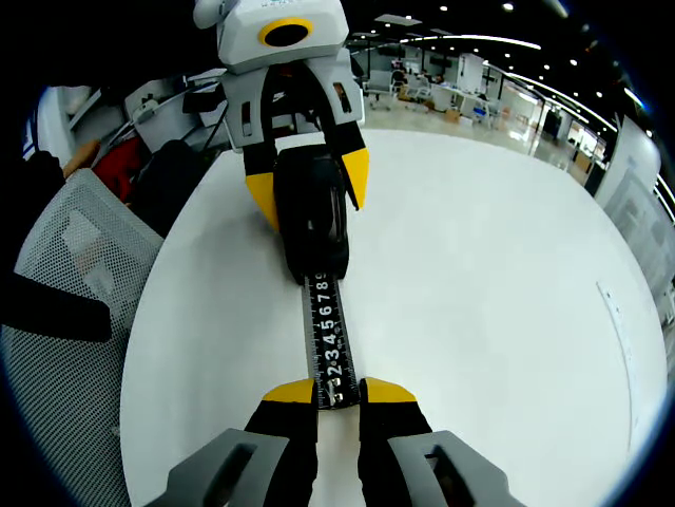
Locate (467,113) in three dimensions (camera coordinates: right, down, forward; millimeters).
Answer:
(2303, -2816, 2811)

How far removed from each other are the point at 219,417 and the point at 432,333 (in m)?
0.16

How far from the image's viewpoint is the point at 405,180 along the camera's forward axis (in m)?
0.27

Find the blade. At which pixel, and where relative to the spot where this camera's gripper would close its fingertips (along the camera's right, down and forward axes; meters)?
(324, 318), offset (-0.014, -0.030, 0.018)

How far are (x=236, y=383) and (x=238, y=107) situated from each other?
19.1 cm

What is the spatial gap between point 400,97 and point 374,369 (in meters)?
4.74

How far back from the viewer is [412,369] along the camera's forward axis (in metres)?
0.13

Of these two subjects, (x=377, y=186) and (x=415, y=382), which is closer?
(x=415, y=382)

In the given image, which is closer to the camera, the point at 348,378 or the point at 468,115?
the point at 348,378

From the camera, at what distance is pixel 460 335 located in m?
0.14

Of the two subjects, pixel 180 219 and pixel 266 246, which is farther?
pixel 180 219

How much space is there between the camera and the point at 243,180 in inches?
11.75

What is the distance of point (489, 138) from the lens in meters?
2.48

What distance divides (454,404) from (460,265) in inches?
4.59

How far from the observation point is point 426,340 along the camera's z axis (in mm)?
141

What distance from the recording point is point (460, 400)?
0.11 meters

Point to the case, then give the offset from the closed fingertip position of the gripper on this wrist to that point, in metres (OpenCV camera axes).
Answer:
[313, 210], offset (-0.021, -0.099, 0.013)

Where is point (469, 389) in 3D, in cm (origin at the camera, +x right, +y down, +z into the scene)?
(8.7, 8.0, 11.6)

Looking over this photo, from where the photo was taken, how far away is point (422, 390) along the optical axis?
12.0 centimetres
